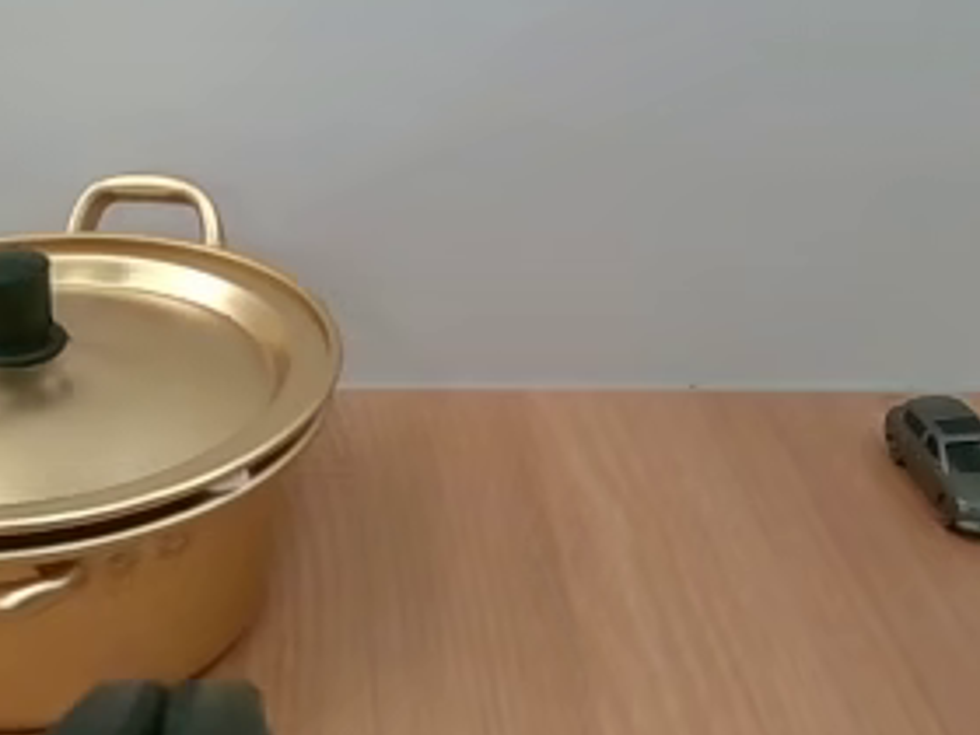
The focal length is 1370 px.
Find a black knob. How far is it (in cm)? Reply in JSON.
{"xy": [5, 278], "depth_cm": 34.4}
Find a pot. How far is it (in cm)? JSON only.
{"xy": [5, 460], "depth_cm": 31.4}
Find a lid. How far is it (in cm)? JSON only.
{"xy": [36, 383], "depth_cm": 34.6}
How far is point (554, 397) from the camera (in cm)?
49.7
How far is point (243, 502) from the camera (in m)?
0.323
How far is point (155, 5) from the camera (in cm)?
44.6
